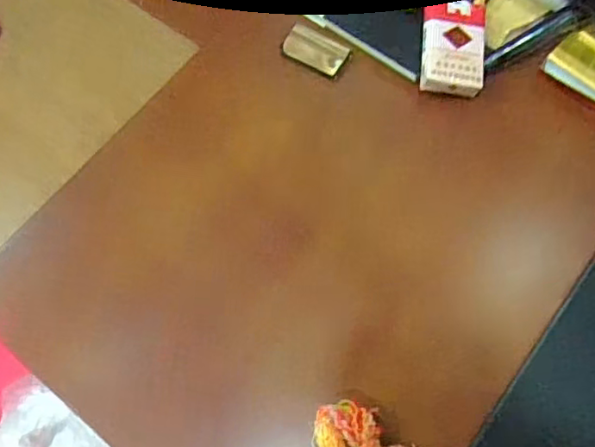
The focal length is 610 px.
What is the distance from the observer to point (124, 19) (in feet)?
5.201

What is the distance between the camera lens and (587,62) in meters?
0.548

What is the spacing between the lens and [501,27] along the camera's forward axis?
583 mm

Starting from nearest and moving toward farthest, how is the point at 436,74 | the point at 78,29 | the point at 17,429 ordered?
the point at 436,74 → the point at 17,429 → the point at 78,29

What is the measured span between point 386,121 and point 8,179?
128.6 centimetres

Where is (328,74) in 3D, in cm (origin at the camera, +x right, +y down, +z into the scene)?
(3.0, -14.1, 58.0)

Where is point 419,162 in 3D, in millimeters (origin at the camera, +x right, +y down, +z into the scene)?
(114, -57, 569)

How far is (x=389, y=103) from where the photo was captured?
57.8 cm

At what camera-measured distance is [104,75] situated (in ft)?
5.240

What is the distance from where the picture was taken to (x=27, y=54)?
63.07 inches

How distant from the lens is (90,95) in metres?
1.605

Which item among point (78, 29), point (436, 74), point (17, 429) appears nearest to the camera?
point (436, 74)

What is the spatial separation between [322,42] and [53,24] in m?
1.245

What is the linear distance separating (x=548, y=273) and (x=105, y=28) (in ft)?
4.572

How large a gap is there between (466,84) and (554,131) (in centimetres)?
9.1

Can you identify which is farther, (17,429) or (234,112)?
(17,429)

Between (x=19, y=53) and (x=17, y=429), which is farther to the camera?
(x=19, y=53)

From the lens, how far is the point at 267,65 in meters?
0.589

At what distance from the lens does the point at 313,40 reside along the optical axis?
23.13 inches

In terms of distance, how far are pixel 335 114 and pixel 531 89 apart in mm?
181

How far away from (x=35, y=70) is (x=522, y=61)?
1.394 meters

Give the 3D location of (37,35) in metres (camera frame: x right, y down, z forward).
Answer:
(-0.679, -0.490, 1.593)

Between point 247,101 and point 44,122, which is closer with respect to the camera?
point 247,101
